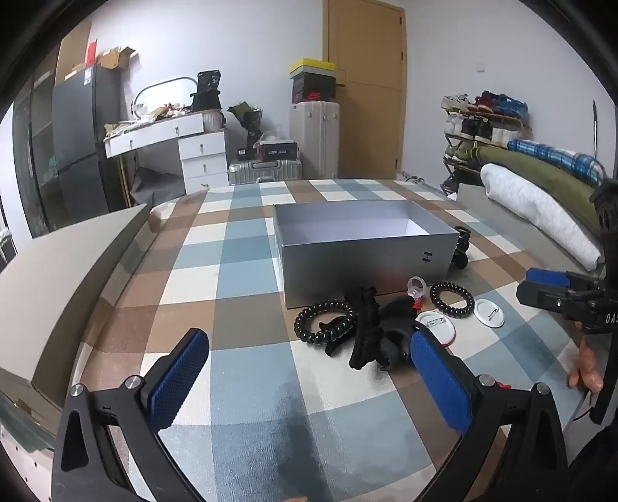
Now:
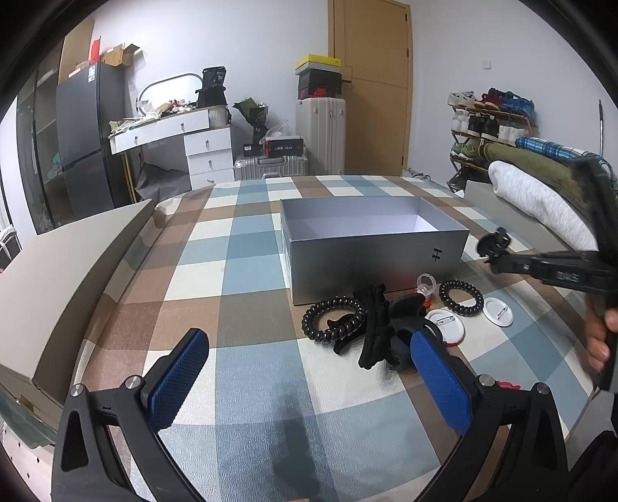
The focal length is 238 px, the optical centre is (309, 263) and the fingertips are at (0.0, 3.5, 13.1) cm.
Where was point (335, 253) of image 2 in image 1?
[326, 257]
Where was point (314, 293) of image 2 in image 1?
[306, 296]
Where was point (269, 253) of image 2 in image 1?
[263, 258]
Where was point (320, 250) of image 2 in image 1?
[312, 254]
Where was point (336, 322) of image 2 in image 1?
[328, 324]
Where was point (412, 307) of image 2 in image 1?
[402, 310]
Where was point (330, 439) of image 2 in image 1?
[327, 438]
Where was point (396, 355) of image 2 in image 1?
[386, 356]
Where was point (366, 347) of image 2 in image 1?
[356, 348]
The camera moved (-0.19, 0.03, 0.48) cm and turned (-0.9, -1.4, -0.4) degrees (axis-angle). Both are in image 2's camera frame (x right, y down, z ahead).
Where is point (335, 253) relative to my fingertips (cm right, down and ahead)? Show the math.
In image 1: (326, 257)
Lens distortion: small
Corrected for the turn = (326, 257) rotated by (0.9, 1.4, 0.4) degrees = (332, 253)
Shift in x = 332 - 335 = -3 px, too small to triangulate
Estimated depth ~ 18.3 cm
Right of the camera = (x - centre x) * depth / focal length = (335 - 309) * 18.3 / 238 = 2.0 cm
Down from the camera = (y - centre y) * depth / focal length = (253 - 263) * 18.3 / 238 = -0.8 cm
Offset = (right, down, depth) - fingertips = (2.0, -0.8, 18.3) - (0.0, 3.5, 13.1) = (2.0, -4.3, 5.2) cm
Between the fingers? no
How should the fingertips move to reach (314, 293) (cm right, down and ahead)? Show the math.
In image 1: (306, 296)
Lens distortion: small
Corrected for the turn = (306, 296) rotated by (0.9, 1.4, 0.4) degrees = (312, 292)
Shift in x = 312 - 314 = -2 px, too small to triangulate
Estimated depth ~ 20.1 cm
Right of the camera = (x - centre x) * depth / focal length = (314 - 309) * 20.1 / 238 = 0.4 cm
Down from the camera = (y - centre y) * depth / focal length = (293 - 263) * 20.1 / 238 = 2.5 cm
Offset = (right, down, depth) - fingertips = (0.4, 2.5, 20.1) - (0.0, 3.5, 13.1) = (0.4, -1.0, 7.0) cm
Between the fingers? no
